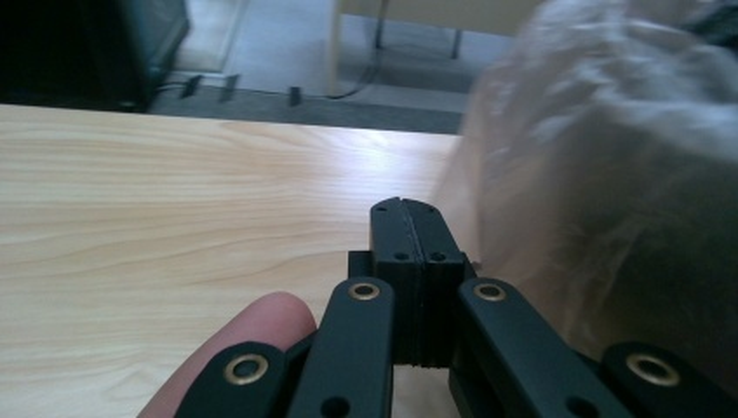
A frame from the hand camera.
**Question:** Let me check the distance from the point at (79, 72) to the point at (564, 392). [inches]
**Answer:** 50.5

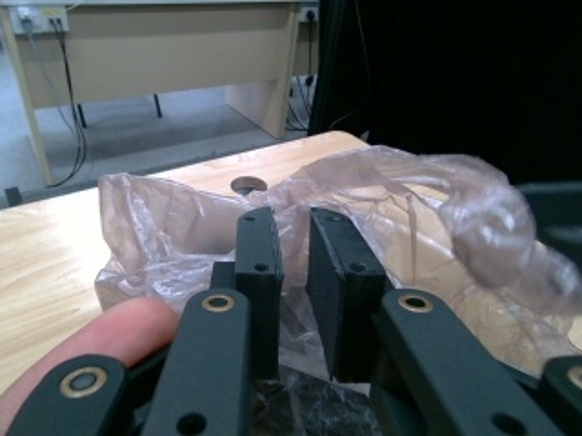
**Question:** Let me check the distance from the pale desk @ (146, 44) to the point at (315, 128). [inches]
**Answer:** 28.3

